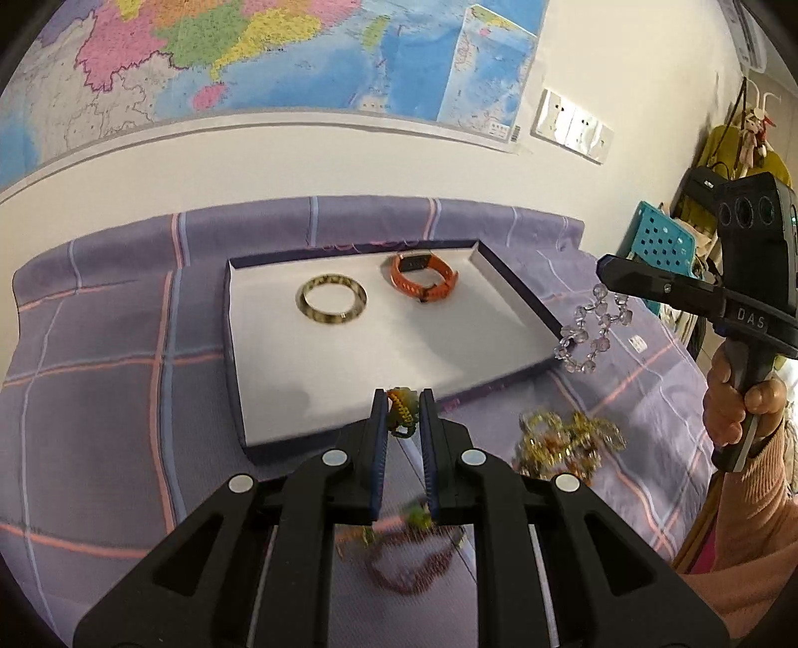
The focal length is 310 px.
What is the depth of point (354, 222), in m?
0.370
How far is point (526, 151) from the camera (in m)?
0.420
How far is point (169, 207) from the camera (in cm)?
26.5
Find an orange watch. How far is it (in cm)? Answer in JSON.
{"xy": [403, 264], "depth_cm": 32.6}
